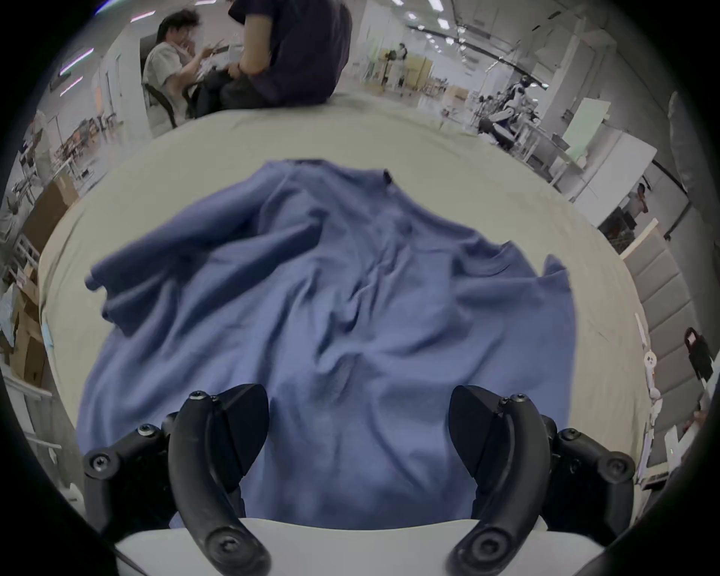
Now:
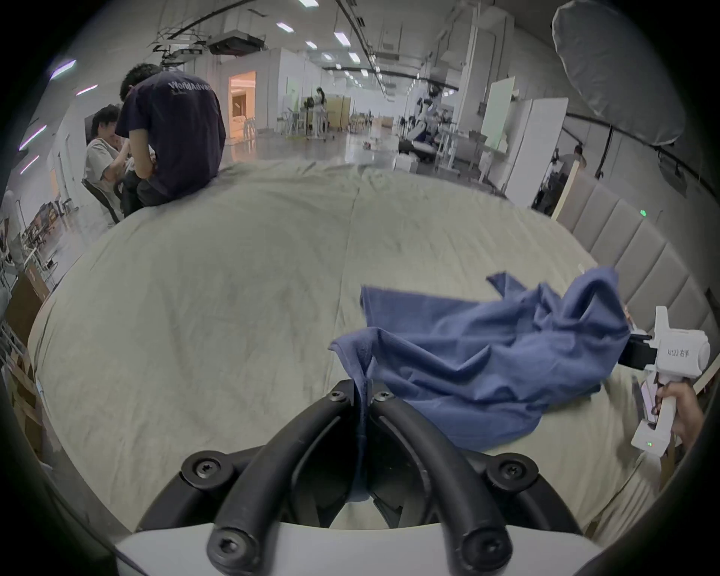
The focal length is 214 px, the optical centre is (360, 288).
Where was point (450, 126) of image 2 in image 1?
[533, 121]
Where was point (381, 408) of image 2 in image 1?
on the gripper
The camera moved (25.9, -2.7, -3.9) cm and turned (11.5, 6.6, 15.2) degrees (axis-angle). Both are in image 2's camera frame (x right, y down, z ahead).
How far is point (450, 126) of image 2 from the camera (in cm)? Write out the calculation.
Same point in image 1: (533, 121)
Lens distortion: too large to triangulate
Depth ≈ 309.4 cm
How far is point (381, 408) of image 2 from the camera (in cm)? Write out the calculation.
Same point in image 1: it moves with the camera, so can't triangulate
Depth ≈ 8.0 cm
